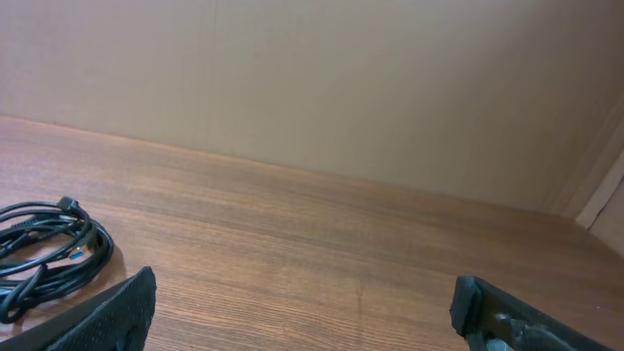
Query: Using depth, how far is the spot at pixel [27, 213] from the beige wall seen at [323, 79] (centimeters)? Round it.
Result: Approximately 45 centimetres.
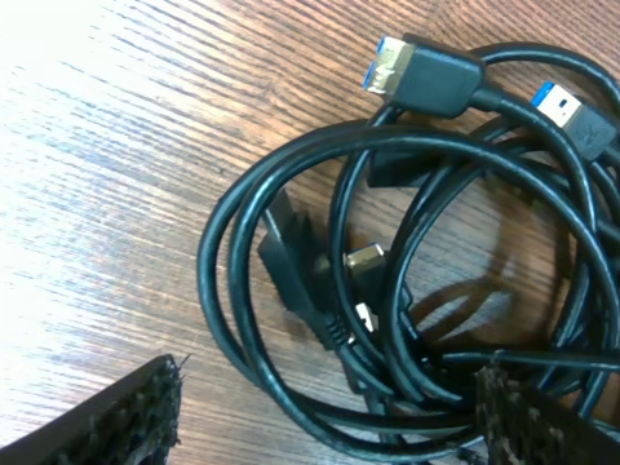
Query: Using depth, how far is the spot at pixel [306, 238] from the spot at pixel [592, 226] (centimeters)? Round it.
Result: Approximately 9 centimetres.
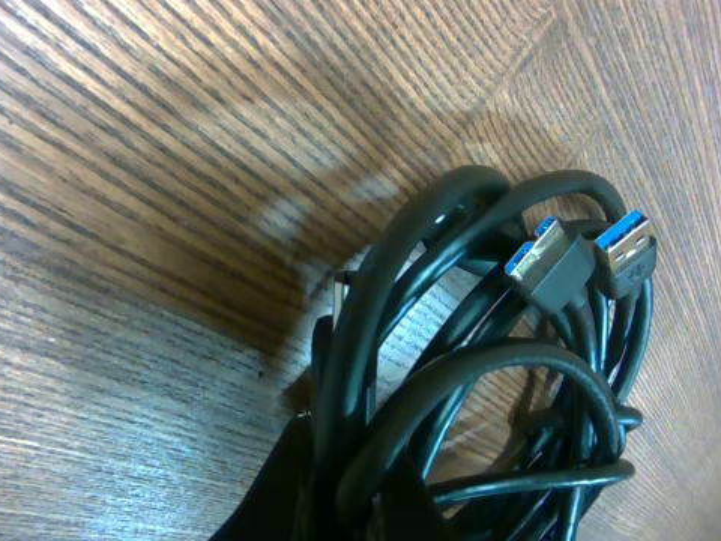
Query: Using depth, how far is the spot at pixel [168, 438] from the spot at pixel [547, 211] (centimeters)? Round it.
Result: Approximately 11 centimetres.
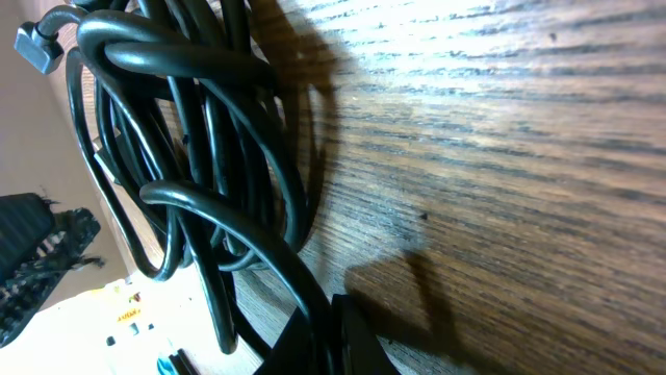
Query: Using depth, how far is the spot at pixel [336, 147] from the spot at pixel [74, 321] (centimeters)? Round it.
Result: Approximately 233 centimetres.
